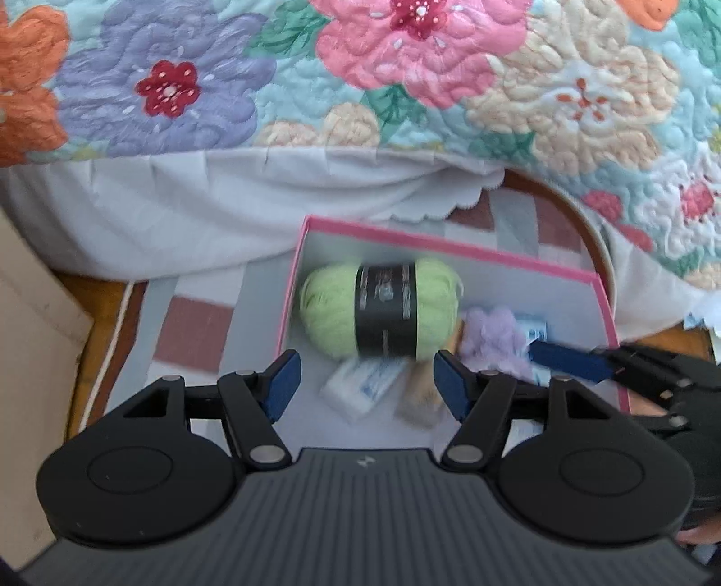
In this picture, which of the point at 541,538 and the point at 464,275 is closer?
the point at 541,538

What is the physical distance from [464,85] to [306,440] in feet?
0.99

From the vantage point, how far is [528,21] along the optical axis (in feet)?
0.47

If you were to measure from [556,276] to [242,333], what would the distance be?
29.3 cm

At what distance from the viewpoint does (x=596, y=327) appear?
265 mm

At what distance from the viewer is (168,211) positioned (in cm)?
24.8

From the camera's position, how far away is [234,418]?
7.1cm

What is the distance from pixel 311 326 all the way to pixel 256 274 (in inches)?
4.34

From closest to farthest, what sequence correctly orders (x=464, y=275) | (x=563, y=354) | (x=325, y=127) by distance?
(x=563, y=354)
(x=325, y=127)
(x=464, y=275)

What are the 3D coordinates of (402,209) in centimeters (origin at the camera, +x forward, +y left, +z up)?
(34.8, -4.1, 7.1)

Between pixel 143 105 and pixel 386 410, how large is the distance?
31.0cm

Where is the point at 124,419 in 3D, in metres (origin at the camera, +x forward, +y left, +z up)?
(0.061, 0.059, -0.035)

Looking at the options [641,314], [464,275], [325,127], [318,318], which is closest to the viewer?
[318,318]

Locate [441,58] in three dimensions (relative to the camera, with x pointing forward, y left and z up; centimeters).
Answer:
(20.1, -5.6, 15.8)

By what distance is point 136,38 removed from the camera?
0.13 m

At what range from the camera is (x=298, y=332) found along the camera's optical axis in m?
0.29

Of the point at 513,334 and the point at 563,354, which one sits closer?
the point at 563,354

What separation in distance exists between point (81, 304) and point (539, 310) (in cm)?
48.8

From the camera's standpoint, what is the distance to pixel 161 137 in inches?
7.97

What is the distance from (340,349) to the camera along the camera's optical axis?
24.4 cm

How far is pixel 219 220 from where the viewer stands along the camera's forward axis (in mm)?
272

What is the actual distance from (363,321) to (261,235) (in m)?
0.14

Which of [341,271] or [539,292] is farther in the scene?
[539,292]
